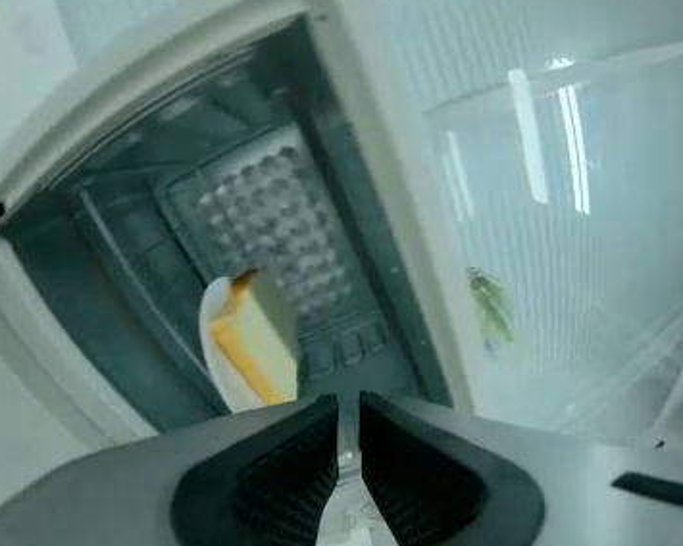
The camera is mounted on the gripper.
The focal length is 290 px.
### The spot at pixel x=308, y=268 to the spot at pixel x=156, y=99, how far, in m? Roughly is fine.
0.31 m

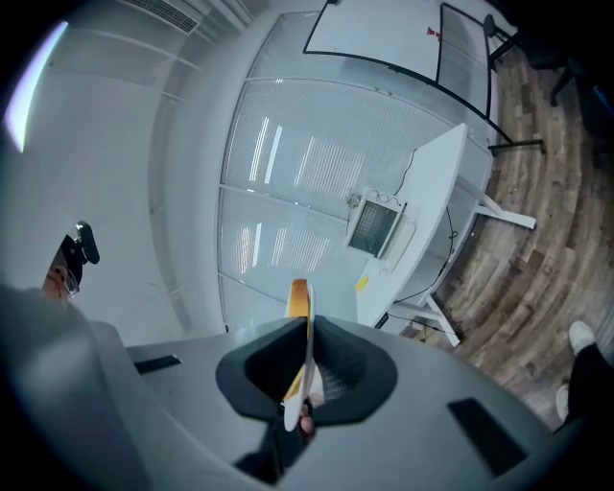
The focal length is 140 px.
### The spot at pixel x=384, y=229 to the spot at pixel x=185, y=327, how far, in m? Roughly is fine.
4.19 m

